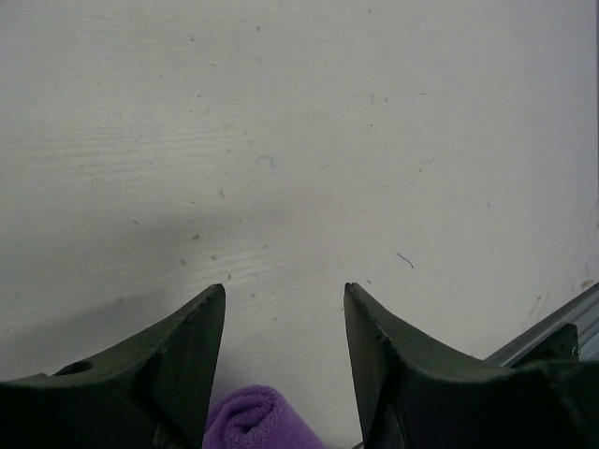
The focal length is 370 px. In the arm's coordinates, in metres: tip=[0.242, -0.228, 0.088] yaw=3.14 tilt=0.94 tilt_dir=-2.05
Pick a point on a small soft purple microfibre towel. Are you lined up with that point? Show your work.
Small soft purple microfibre towel: pixel (255, 418)
Where the gripper would land if it went straight down: (217, 264)
Error right in the image ~ 0.003 m
Error up in the image ~ -0.073 m
Image right, in the arm's axes = (cos(yaw), sin(yaw)) = (cos(3.14), sin(3.14)) = (-1.000, 0.002)
Image up, in the arm's axes = (-sin(yaw), cos(yaw)) = (-0.002, -1.000)
Move = error right * image right + error up * image up = 0.003 * (-1.000, 0.002) + (-0.073) * (-0.002, -1.000) = (-0.003, 0.073) m
New position = tip + move = (0.242, -0.228) + (-0.003, 0.073) = (0.239, -0.155) m
Length of the move = sqrt((-0.003)**2 + 0.073**2) = 0.073 m
Lined up (within 0.02 m)? 0.073 >= 0.02, so no
